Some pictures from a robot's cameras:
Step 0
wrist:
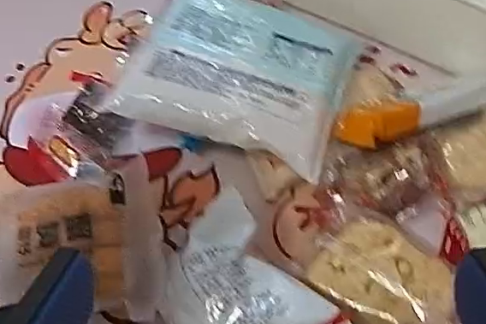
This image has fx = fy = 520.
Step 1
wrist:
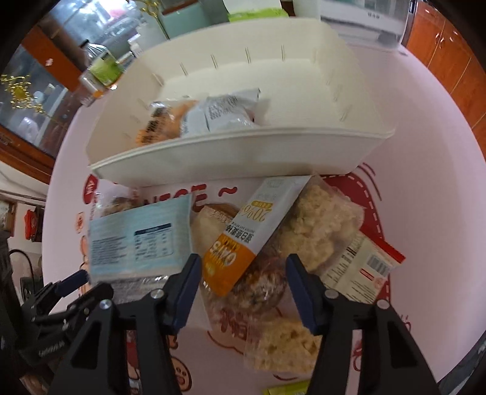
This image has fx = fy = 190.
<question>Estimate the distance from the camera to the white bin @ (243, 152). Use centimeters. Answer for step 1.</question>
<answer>About 13.5 centimetres.</answer>
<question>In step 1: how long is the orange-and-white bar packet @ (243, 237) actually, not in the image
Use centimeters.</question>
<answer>I make the orange-and-white bar packet @ (243, 237) about 11.1 centimetres.</answer>
